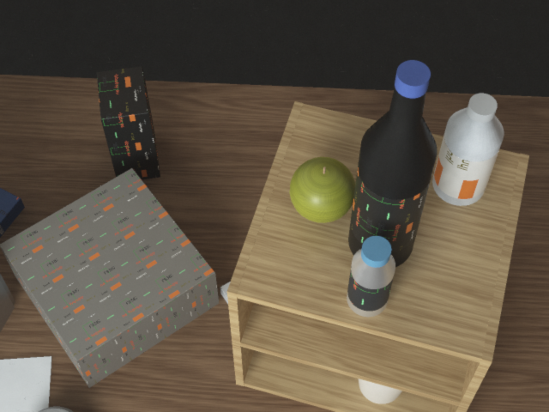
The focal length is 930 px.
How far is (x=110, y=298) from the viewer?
1250mm

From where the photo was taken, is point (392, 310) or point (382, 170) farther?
point (392, 310)

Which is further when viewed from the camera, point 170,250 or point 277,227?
point 170,250

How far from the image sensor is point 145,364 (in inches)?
51.34

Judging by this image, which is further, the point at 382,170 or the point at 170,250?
the point at 170,250

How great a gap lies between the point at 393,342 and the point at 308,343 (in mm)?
106

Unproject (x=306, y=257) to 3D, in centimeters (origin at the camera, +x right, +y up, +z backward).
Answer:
(3.7, -5.9, -106.8)

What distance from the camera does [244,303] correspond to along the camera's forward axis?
43.74 inches

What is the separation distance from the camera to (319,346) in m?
1.16

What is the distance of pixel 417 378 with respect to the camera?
3.726 feet

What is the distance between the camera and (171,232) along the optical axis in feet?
4.28

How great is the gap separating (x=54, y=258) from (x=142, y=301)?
14.3 centimetres

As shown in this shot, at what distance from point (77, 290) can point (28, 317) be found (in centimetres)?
13.2

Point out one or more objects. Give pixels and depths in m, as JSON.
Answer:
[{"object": "bottle", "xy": [395, 167], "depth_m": 0.894}]

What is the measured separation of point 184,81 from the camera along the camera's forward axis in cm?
262.4

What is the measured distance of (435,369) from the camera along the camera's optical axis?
114.1cm

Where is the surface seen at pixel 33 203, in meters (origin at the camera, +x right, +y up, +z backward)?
(-0.377, 0.003, -1.445)

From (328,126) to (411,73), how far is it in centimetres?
34.8
